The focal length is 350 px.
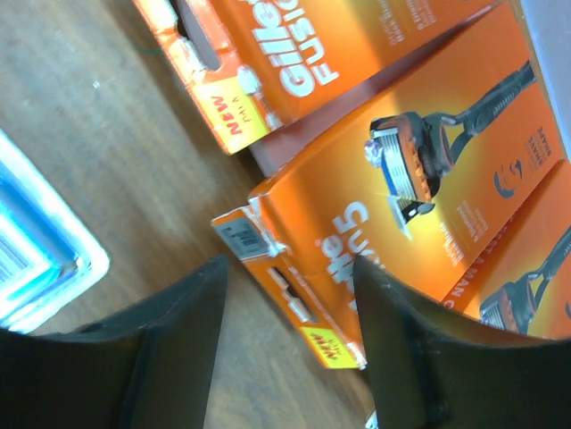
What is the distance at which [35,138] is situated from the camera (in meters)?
0.143

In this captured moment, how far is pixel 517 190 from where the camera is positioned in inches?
7.76

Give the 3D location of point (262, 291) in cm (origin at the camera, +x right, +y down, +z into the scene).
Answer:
(-1.6, 3.9, 18.9)

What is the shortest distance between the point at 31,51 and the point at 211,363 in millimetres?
143

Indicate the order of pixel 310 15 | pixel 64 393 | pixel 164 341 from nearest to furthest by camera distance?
pixel 64 393 → pixel 164 341 → pixel 310 15

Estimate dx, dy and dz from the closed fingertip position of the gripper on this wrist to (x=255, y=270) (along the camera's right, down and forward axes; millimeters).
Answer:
(-15, 4, 7)

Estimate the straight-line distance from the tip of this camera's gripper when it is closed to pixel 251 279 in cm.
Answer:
4.4

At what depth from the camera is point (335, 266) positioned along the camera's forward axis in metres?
0.144

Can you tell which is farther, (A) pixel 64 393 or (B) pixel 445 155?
(B) pixel 445 155

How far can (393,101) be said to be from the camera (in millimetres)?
154

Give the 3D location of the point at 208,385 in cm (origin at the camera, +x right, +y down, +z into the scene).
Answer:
(-2.8, 5.4, 11.5)

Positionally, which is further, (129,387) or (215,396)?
(215,396)

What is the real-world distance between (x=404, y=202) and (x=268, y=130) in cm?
6.8

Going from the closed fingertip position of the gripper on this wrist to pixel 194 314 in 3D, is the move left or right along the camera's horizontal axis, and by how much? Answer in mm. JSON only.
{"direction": "left", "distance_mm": 26}

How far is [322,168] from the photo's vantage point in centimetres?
14.0

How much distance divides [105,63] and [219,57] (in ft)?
0.195

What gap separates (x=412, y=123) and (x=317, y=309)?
93 mm

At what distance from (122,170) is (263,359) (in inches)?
4.76

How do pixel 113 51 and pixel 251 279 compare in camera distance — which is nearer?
pixel 113 51

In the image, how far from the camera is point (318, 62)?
13.9 cm

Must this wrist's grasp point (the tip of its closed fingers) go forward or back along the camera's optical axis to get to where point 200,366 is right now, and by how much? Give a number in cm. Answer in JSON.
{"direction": "back", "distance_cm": 4.4}

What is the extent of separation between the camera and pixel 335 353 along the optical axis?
0.165m

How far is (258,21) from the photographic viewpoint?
0.419 ft

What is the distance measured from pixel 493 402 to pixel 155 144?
15.8 cm

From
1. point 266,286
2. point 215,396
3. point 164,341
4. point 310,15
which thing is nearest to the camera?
point 164,341

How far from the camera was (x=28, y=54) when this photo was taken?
0.140m

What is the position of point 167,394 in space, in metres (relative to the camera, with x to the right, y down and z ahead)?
(-0.028, 0.039, 0.078)
